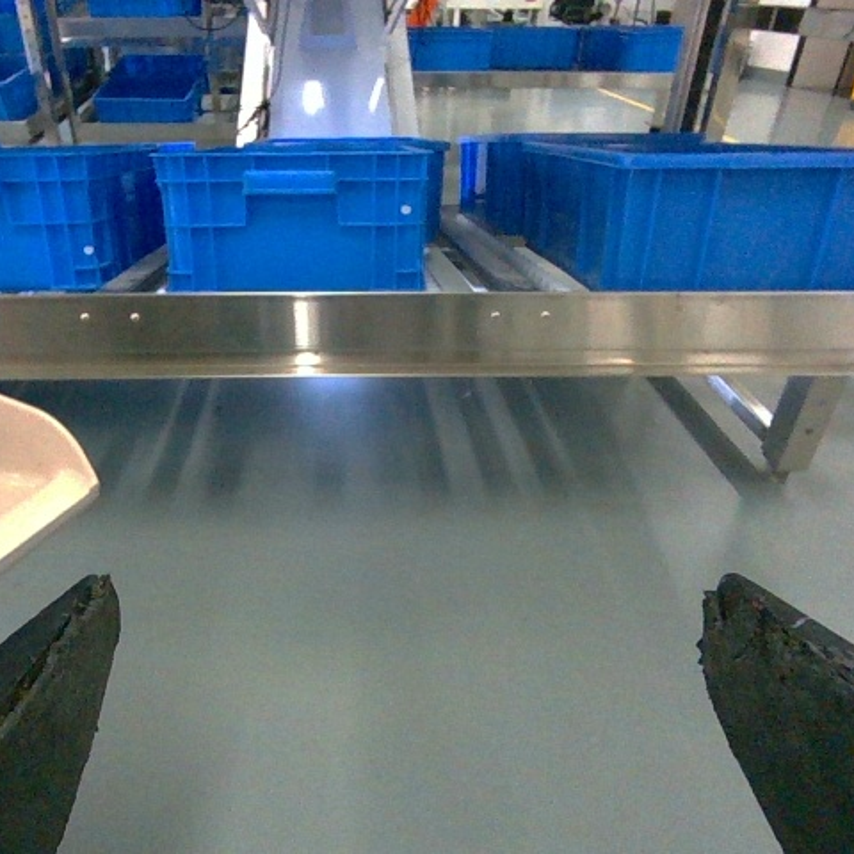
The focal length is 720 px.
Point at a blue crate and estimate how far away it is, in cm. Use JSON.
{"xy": [262, 217], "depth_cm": 82.1}
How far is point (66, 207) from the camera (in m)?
0.85
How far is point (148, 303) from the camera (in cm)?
79.7
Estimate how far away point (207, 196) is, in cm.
80.9
